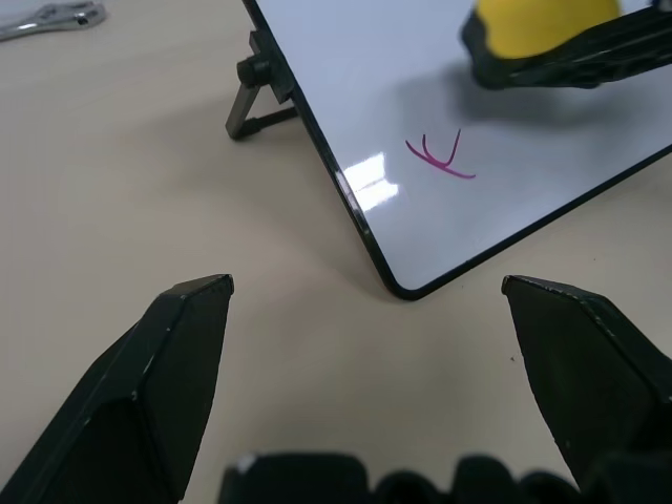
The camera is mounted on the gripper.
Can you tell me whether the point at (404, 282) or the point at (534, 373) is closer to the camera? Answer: point at (534, 373)
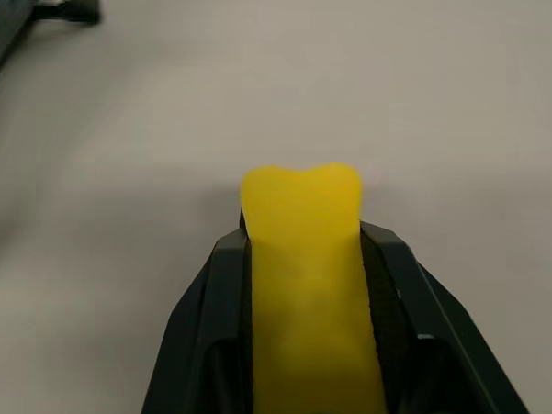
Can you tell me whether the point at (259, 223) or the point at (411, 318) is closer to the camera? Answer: point at (411, 318)
